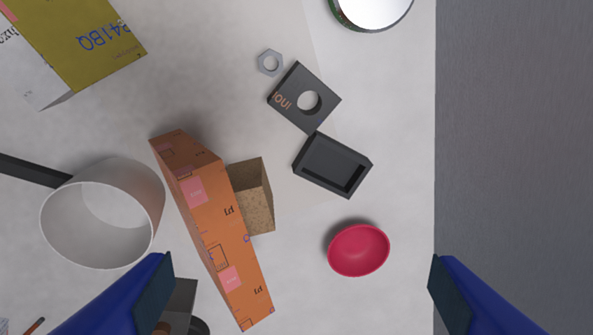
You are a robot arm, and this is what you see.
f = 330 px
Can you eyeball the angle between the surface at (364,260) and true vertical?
approximately 42 degrees
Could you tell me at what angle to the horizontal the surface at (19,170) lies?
approximately 1 degree
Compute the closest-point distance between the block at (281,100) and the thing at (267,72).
approximately 0.6 cm
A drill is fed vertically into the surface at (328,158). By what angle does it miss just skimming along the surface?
approximately 90 degrees
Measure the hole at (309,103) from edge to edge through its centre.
approximately 2.7 cm
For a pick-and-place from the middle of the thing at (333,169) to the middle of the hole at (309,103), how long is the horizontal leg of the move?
approximately 8.6 cm
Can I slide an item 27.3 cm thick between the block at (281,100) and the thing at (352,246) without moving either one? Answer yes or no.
no
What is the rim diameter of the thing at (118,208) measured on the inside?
approximately 10.5 cm
